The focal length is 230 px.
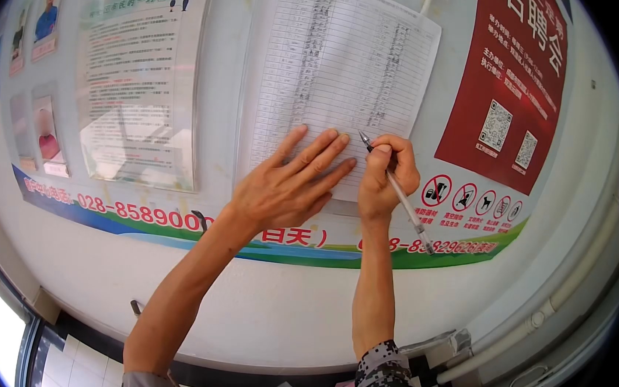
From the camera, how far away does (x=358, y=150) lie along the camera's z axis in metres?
0.278

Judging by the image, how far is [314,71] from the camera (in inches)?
8.41

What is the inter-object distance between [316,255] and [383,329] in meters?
0.176

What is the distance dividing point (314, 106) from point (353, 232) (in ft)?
0.714

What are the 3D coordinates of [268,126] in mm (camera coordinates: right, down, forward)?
(-45, -76, 247)

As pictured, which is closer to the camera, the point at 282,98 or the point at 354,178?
the point at 282,98

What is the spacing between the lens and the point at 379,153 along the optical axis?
227 mm

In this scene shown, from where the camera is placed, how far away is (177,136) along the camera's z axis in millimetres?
237

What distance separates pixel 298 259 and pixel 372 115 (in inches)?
10.65

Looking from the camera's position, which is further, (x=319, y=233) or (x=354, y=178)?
(x=319, y=233)

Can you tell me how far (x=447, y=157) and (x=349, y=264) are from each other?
0.270 metres

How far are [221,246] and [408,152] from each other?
238mm

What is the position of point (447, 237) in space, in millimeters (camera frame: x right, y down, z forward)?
(295, 93, 410)

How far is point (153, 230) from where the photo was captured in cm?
33.3

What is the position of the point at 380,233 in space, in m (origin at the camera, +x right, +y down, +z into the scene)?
(0.094, 0.053, 0.285)

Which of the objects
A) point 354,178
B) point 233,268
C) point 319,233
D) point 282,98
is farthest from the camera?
point 233,268

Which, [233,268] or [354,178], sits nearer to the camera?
[354,178]

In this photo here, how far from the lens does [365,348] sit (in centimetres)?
30.0

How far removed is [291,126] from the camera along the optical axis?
250 millimetres

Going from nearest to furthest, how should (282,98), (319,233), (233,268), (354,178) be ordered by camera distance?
(282,98)
(354,178)
(319,233)
(233,268)

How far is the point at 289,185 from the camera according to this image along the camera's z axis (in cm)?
25.9

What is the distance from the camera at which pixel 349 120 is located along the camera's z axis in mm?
253

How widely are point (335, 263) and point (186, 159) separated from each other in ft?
1.036
